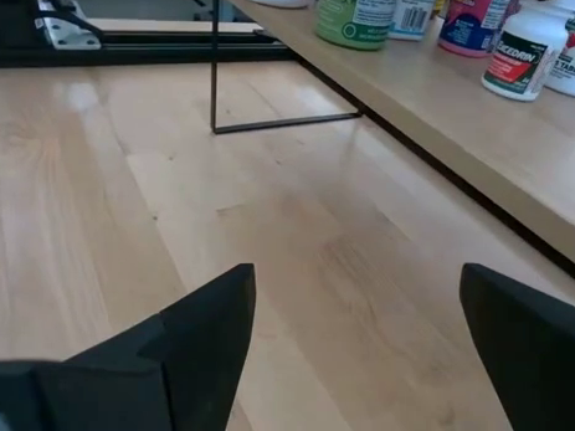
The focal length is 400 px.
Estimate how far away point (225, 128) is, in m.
0.43
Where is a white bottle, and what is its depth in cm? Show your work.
Location: (533, 39)
Opposite edges: (507, 20), (562, 48)
Span in the image = √((562 - 507)² + (48 - 20)²) = 62 px
True span ≈ 3.6 cm
Distance = focal length · true span / span in the image = 400 · 3.6 / 62 = 23.2 cm
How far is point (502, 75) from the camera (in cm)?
23.9
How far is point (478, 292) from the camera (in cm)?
9.5
